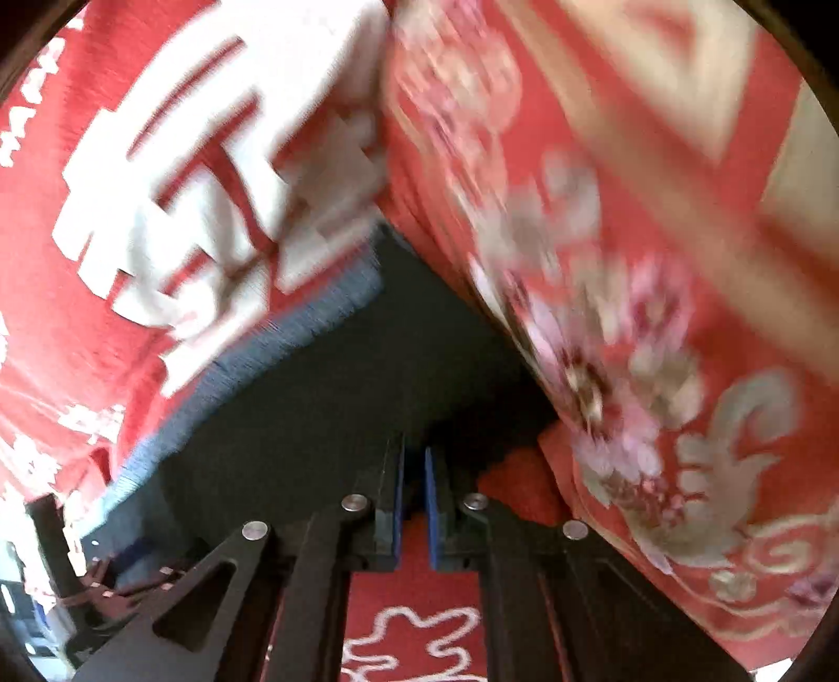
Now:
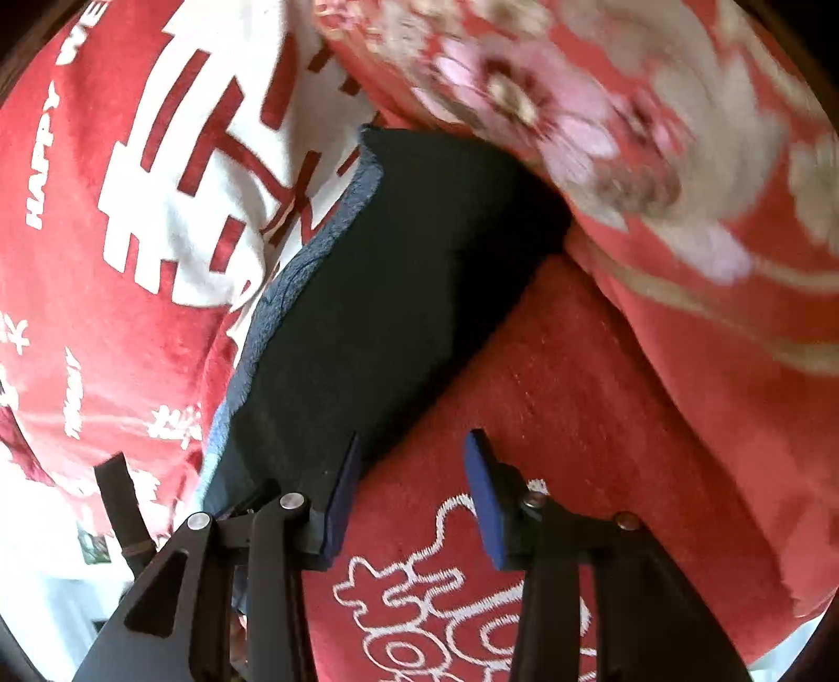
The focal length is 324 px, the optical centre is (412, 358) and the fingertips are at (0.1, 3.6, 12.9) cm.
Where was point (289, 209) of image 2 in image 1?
[258, 254]
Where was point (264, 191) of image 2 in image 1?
[241, 230]
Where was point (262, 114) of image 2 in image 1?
[272, 148]
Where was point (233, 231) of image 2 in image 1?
[195, 260]
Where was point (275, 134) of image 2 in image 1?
[275, 173]
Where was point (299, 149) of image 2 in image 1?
[294, 198]
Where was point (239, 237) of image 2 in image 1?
[199, 268]
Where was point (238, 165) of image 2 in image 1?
[224, 194]
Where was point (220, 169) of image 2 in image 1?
[204, 193]
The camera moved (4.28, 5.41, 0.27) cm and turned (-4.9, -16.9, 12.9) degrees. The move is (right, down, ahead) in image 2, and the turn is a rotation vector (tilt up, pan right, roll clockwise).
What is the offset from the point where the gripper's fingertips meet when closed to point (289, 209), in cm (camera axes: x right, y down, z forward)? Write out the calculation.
In image 1: (258, 254)
Lens distortion: noticeable, but triangulation still works here
With the camera's turn undone = (258, 254) rotated by (4.9, 16.9, -12.9) degrees = (340, 259)
Shift in x = 340 - 289 = 51 px
Pixels from centre = 340 - 412 = -72 px
Depth = (focal length * move right - pixels from centre * move ahead) / shift = (324 * 4.28 - (-72) * 0.27) / 51 = (1386.72 - (-19.44)) / 51 = 1406.16 / 51 = 27.6 cm
Right of the camera ≈ -12.1 cm
Down from the camera ≈ -14.6 cm
Offset = (right, down, depth) - fingertips = (-12.1, -14.6, 27.6) - (0.1, 3.6, 12.9) = (-12.2, -18.2, 14.7) cm
Would closing now pinch that exact spot? no
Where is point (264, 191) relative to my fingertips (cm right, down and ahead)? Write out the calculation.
In image 1: (241, 230)
Lens distortion: noticeable, but triangulation still works here
With the camera's turn undone = (241, 230) rotated by (4.9, 16.9, -12.9) degrees = (321, 242)
Shift in x = 321 - 264 = 57 px
Pixels from centre = 321 - 412 = -91 px
Depth = (focal length * move right - pixels from centre * move ahead) / shift = (324 * 4.28 - (-91) * 0.27) / 57 = (1386.72 - (-24.57)) / 57 = 1411.29 / 57 = 24.8 cm
Right of the camera ≈ -13.8 cm
Down from the camera ≈ -15.5 cm
Offset = (right, down, depth) - fingertips = (-13.8, -15.5, 24.8) - (0.1, 3.6, 12.9) = (-13.9, -19.1, 11.9) cm
Would closing now pinch that exact spot? no
